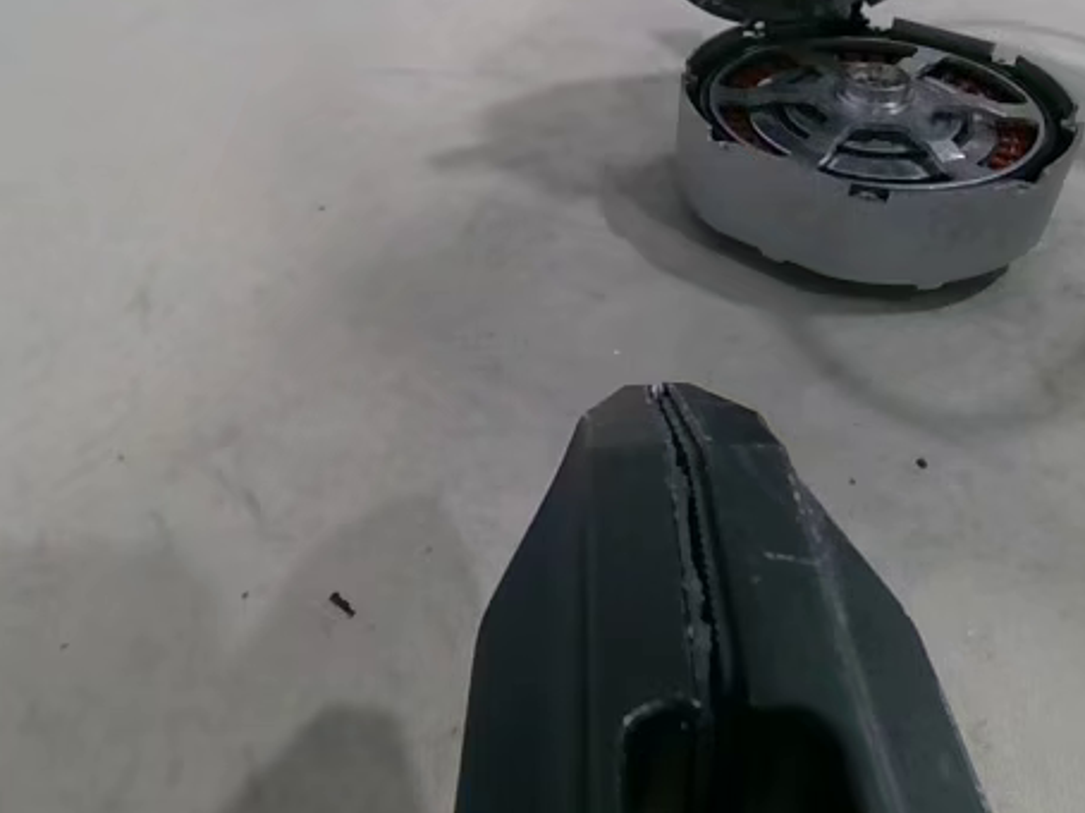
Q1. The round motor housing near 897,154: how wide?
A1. 0.079 meters

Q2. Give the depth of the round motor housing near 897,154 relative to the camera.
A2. 0.193 meters

